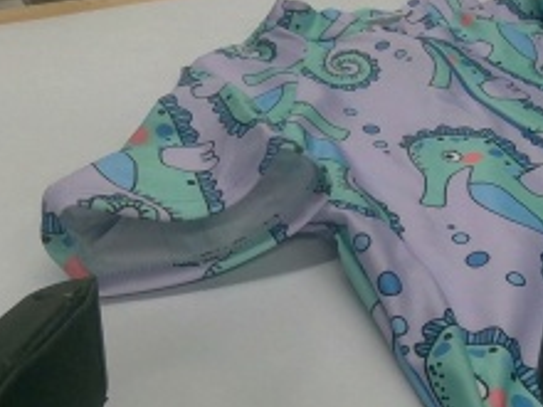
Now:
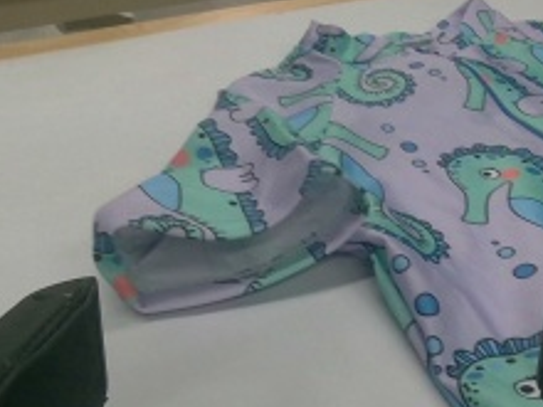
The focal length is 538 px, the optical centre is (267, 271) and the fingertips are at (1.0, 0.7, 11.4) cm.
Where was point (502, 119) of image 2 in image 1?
[466, 100]
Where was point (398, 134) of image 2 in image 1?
[361, 117]
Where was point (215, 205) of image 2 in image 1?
[173, 185]
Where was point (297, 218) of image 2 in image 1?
[259, 199]
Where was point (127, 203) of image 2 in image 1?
[77, 182]
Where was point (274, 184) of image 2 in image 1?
[234, 163]
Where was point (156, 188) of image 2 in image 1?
[111, 167]
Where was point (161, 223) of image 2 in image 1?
[113, 203]
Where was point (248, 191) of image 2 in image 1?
[207, 170]
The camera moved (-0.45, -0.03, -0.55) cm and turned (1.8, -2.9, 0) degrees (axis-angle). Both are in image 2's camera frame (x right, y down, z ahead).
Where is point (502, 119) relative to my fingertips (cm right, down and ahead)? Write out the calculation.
Match in image 1: (466, 100)
Lens distortion: small
Corrected for the turn = (466, 100) rotated by (-1.8, 2.9, 0) degrees = (495, 115)
Parallax in x = 495 - 502 = -7 px, too small to triangulate
Depth by eye ~ 28.0 cm
Right of the camera = (x - centre x) * depth / focal length = (502 - 267) * 28.0 / 538 = 12.2 cm
Down from the camera = (y - centre y) * depth / focal length = (119 - 271) * 28.0 / 538 = -7.9 cm
From the fingertips = (right, down, depth) - fingertips = (12.2, -7.9, 28.0) - (1.0, 0.7, 11.4) = (11.2, -8.6, 16.6) cm
Would closing now pinch that exact spot? no
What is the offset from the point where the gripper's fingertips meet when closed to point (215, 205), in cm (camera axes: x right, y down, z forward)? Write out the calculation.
Match in image 1: (173, 185)
Lens distortion: small
Corrected for the turn = (173, 185) rotated by (-1.8, 2.9, 0) degrees = (201, 203)
Parallax in x = 201 - 215 = -14 px
Pixels from centre = 201 - 267 = -66 px
Depth = (focal length * move right - pixels from centre * move ahead) / parallax = (538 * (-0.45) - (-66) * (-0.55)) / (-14) = (-242.1 - 36.3) / (-14) = -278.4 / (-14) = 19.9 cm
Right of the camera = (x - centre x) * depth / focal length = (215 - 267) * 19.9 / 538 = -1.9 cm
Down from the camera = (y - centre y) * depth / focal length = (205 - 271) * 19.9 / 538 = -2.4 cm
From the fingertips = (right, down, depth) - fingertips = (-1.9, -2.4, 19.9) - (1.0, 0.7, 11.4) = (-2.9, -3.1, 8.5) cm
Would closing now pinch that exact spot? no
